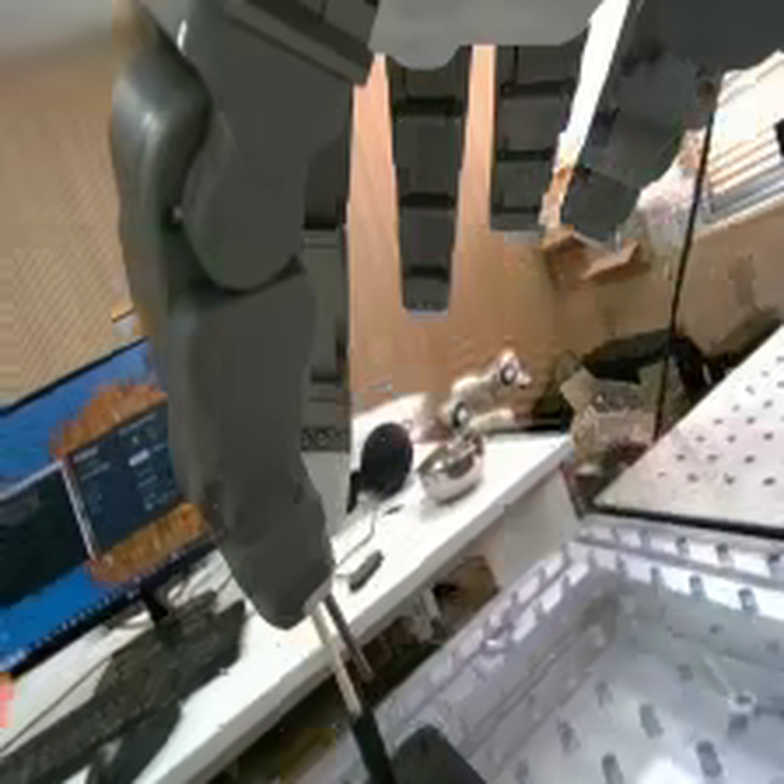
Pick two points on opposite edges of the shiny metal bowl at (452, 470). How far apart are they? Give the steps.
Physical span ~ 9.8 cm
Edges: (424, 487), (481, 453)
Span in the image = sqrt((481 - 424)**2 + (487 - 453)**2) = 66 px
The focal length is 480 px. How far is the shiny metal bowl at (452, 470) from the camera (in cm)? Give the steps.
Depth = focal length * physical span / span in the image = 480 * 9.8 / 66 = 71.3 cm
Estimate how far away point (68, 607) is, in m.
0.798
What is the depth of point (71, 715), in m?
0.720
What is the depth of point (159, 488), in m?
0.851
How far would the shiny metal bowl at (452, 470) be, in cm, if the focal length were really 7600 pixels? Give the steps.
Depth = focal length * physical span / span in the image = 7600 * 9.8 / 66 = 1128.5 cm
